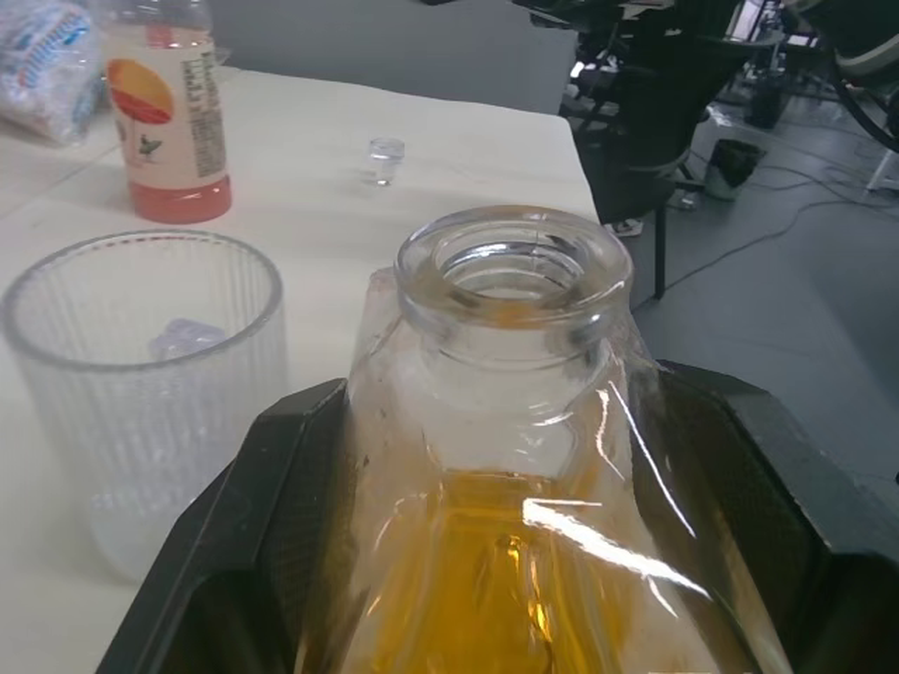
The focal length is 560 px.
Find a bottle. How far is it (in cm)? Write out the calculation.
Pixel: (158, 42)
Edges: (115, 115), (218, 103)
Apparent span = sqrt((218 - 115)**2 + (115 - 103)**2) = 104 px
Physical span ~ 5.8 cm
Distance from the camera = focal length * physical span / apparent span = 560 * 5.8 / 104 = 31.2 cm
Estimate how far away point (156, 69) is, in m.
0.30
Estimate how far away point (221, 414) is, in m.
0.15
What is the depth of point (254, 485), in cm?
6.4
